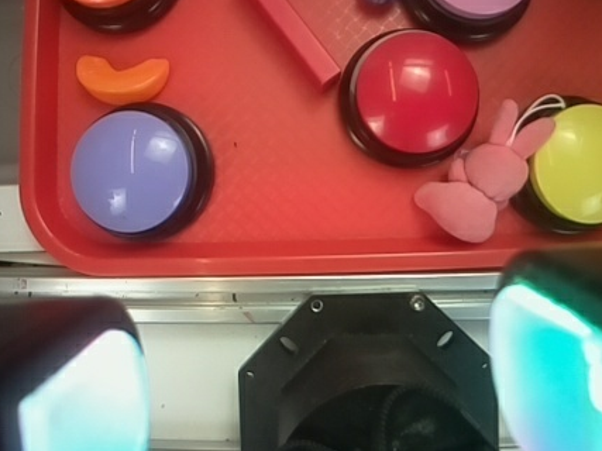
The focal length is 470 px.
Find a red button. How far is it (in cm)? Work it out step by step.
Pixel: (409, 95)
Edges: (340, 98), (478, 98)
Span in the image = 478 - 340 = 138 px
Physical span ~ 8.1 cm
Distance from the camera = focal length * physical span / span in the image = 470 * 8.1 / 138 = 27.6 cm
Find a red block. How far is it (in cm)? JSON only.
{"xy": [286, 21], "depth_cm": 28.0}
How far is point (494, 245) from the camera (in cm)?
28.1
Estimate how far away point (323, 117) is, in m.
0.30
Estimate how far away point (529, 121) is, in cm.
28.1
